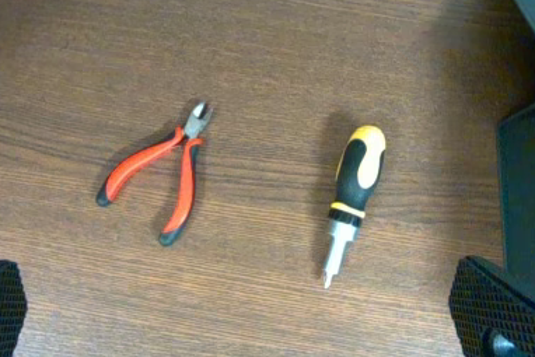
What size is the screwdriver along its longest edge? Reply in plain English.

Best guess, 4.8in.

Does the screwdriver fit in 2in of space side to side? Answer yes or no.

yes

